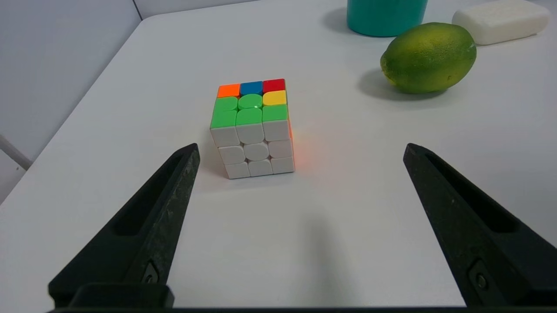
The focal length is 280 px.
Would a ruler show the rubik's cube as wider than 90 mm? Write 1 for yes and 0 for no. 0
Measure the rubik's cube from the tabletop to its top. 57 mm
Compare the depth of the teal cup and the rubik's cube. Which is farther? The teal cup
